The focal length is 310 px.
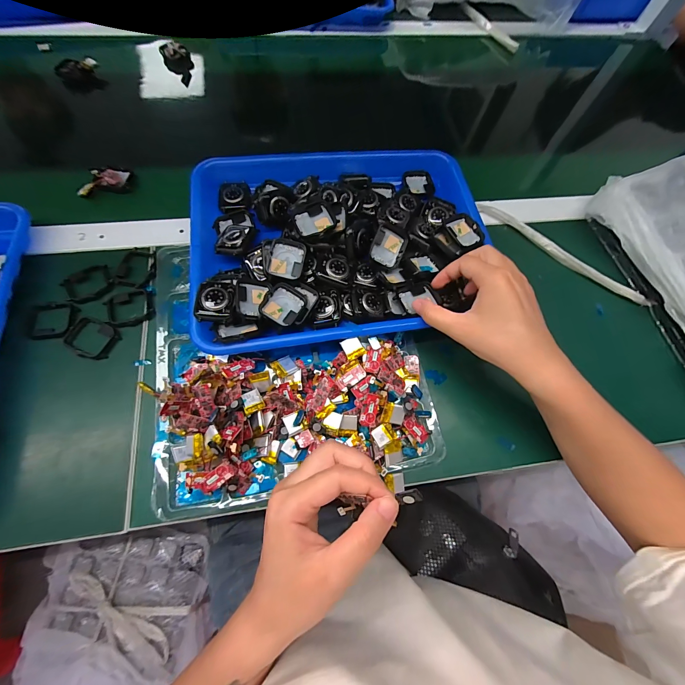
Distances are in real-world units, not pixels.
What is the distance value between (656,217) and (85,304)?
64.5 centimetres

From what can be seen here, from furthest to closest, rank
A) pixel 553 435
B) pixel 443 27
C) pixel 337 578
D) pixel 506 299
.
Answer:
pixel 443 27
pixel 553 435
pixel 506 299
pixel 337 578

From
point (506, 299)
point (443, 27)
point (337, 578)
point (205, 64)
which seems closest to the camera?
point (337, 578)

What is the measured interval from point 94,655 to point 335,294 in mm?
905

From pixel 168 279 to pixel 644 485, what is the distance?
18.81 inches

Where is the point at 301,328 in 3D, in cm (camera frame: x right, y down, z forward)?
(-4.1, -1.4, 30.5)

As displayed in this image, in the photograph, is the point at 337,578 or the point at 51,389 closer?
the point at 337,578

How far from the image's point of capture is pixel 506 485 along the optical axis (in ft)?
1.98

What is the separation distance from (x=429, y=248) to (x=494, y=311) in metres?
0.12

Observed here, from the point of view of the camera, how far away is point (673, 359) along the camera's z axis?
347 millimetres

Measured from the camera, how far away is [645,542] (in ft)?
0.84

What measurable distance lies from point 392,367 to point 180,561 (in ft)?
2.39

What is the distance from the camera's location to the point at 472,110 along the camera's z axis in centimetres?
150.4

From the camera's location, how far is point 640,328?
36.4 centimetres

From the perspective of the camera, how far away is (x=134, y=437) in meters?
0.29

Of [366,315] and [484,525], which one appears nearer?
[366,315]

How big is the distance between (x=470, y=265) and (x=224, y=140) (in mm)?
1019

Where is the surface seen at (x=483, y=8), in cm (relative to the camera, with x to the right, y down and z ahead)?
(26.3, -62.1, 57.0)

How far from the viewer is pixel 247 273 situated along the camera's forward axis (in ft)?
1.08

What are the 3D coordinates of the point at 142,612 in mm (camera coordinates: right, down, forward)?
(-425, 573, 651)

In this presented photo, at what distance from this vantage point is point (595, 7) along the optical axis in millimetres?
578

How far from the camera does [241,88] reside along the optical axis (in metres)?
0.90

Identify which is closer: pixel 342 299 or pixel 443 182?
pixel 342 299
